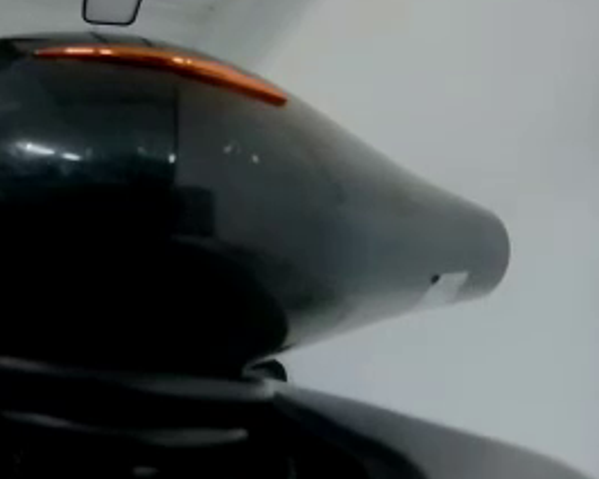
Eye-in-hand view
Length of the straight line joining point column 365, row 44 and point column 421, row 132?
Options: 5.8 cm | 16.9 cm | 28.8 cm | 9.9 cm
28.8 cm
Length of the straight line joining point column 392, row 120 and point column 299, row 41?
Options: 44.7 cm | 25.5 cm
44.7 cm
Length of the straight line joining point column 428, row 66 and point column 270, row 62?
Options: 62.8 cm | 91.9 cm
62.8 cm
Report the depth value at point column 365, row 44.
Options: 357.6 cm | 177.5 cm | 720.4 cm | 88.1 cm
88.1 cm
closest to cam between point column 401, row 337 and point column 270, row 62?
Options: point column 270, row 62 | point column 401, row 337
point column 401, row 337
